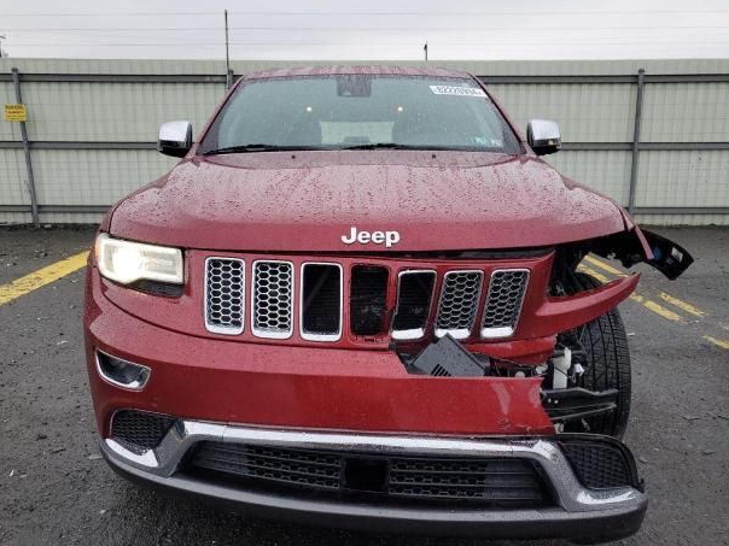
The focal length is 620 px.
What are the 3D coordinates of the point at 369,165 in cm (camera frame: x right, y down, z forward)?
(2, -38, 221)

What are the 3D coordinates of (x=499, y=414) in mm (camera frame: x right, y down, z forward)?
(325, 341, 1497)

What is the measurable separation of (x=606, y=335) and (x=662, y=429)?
103 cm

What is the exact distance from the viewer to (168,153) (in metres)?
3.30

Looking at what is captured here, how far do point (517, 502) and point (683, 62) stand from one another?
8.90m

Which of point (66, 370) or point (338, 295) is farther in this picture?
point (66, 370)

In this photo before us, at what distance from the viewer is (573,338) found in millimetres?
1948

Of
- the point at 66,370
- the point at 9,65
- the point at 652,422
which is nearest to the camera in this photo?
the point at 652,422

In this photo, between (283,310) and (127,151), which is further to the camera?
(127,151)

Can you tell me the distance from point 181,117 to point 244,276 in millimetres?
7860

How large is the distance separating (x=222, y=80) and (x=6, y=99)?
2.99m

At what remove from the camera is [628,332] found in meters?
4.23

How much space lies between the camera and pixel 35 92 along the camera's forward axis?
28.4 ft

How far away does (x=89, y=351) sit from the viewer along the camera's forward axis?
1.80 metres

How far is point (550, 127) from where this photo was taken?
320cm

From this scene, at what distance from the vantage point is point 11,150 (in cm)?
882

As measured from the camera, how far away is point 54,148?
8.83 meters

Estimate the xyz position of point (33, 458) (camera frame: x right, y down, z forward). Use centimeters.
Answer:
(-136, 76, 256)

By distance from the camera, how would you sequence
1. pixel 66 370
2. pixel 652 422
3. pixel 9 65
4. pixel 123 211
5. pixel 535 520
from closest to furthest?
pixel 535 520
pixel 123 211
pixel 652 422
pixel 66 370
pixel 9 65

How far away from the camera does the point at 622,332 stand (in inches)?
85.0

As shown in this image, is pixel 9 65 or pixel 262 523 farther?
pixel 9 65

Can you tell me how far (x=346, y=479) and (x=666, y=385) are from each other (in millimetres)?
2421

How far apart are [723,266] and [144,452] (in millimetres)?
6462
